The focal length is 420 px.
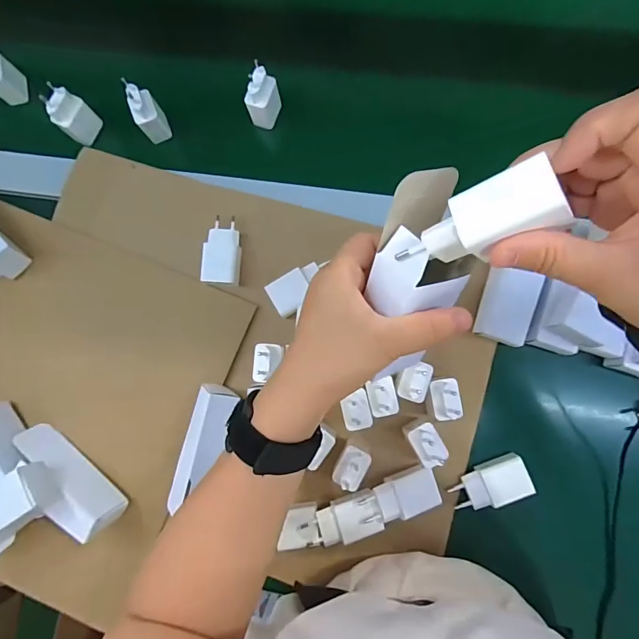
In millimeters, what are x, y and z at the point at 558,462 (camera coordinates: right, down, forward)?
(315, 189, 553)

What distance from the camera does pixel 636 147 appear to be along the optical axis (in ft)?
0.516

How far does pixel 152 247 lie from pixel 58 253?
12.5cm

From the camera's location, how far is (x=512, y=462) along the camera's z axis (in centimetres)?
42.3

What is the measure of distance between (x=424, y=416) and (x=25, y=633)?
1.318 meters

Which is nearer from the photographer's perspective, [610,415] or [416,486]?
[416,486]

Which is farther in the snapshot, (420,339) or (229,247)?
(229,247)

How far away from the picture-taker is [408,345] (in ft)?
0.755

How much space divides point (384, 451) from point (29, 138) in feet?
2.307

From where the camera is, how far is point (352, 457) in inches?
15.95

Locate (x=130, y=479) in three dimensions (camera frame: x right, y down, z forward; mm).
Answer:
(-247, 210, 549)

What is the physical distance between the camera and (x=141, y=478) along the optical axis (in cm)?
56.4

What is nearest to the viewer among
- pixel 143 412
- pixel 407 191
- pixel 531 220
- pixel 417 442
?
pixel 531 220

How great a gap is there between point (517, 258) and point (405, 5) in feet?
2.447

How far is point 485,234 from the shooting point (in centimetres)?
19.1

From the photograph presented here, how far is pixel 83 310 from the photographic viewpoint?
52.2cm

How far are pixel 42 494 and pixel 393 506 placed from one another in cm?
34.4

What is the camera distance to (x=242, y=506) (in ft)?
0.869

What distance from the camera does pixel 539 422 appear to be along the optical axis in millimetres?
574

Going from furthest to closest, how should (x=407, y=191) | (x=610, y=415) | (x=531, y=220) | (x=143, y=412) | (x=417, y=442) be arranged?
(x=143, y=412) > (x=610, y=415) > (x=417, y=442) > (x=407, y=191) > (x=531, y=220)

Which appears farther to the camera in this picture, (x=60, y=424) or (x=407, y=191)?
(x=60, y=424)

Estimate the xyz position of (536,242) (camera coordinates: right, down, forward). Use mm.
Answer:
(97, -34, 187)

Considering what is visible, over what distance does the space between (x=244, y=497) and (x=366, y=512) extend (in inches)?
7.83
